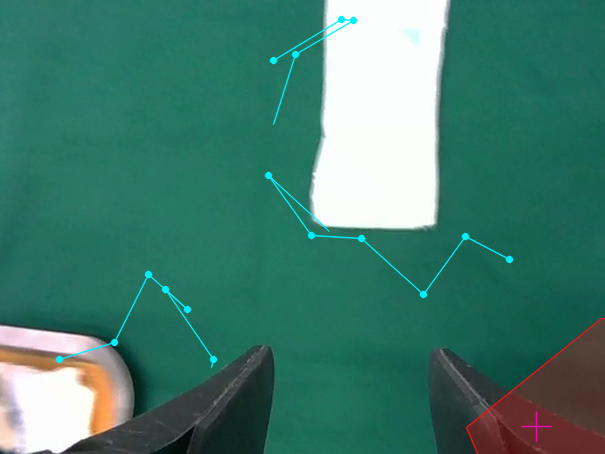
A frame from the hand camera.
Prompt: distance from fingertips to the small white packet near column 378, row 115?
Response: 5.6 inches

